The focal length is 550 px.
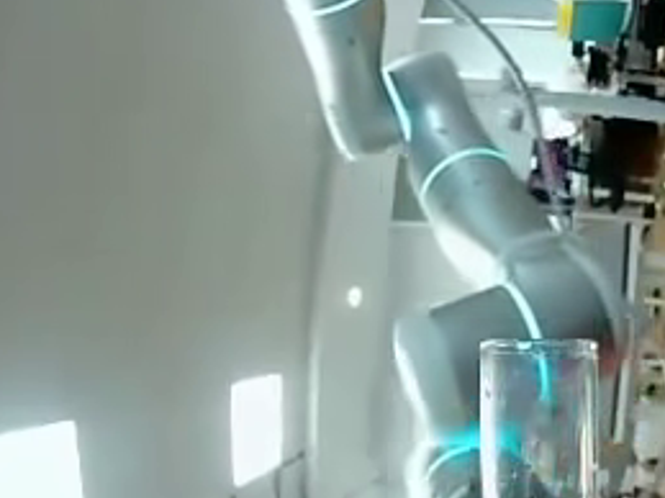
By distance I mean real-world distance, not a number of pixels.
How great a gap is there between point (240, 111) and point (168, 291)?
1061mm

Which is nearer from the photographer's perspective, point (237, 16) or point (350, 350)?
point (237, 16)

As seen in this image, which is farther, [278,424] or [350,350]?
[350,350]

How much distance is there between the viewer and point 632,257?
1.50 m

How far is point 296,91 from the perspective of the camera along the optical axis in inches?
139.96

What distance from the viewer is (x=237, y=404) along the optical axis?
3.02m

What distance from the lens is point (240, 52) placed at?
9.413ft

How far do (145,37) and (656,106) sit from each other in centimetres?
219.8

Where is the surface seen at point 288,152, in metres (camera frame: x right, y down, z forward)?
(-0.312, -0.627, 3.575)

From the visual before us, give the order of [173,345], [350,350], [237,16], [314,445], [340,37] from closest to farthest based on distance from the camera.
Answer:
[340,37] → [173,345] → [237,16] → [314,445] → [350,350]

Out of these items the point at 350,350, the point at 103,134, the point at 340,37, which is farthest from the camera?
the point at 350,350

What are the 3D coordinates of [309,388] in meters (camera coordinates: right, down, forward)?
(-0.190, 0.983, 3.867)

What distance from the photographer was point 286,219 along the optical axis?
11.853ft

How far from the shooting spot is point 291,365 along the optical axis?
12.200 ft

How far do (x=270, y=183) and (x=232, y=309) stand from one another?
0.82 metres

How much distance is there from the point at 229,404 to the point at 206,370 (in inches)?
12.08

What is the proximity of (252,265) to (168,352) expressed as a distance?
0.88m

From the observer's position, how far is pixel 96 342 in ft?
6.65

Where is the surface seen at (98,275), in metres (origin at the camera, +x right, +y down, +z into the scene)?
(-0.953, 0.062, 2.050)

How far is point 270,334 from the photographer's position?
11.315 ft

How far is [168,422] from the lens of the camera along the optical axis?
7.954 ft

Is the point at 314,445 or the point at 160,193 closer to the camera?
the point at 160,193

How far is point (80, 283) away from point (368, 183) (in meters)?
3.14
